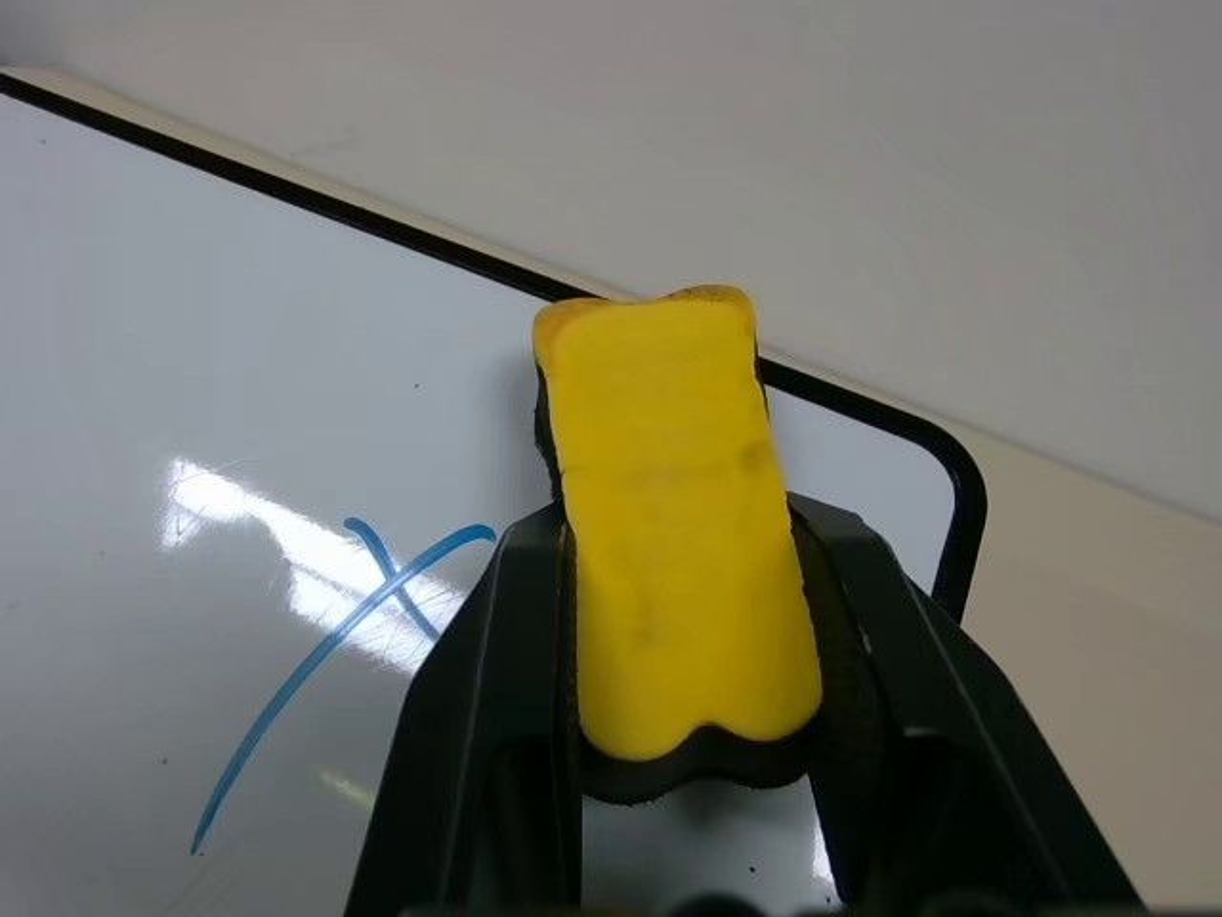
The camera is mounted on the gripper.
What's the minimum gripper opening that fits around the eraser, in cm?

2.6 cm

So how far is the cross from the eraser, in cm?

5.4 cm

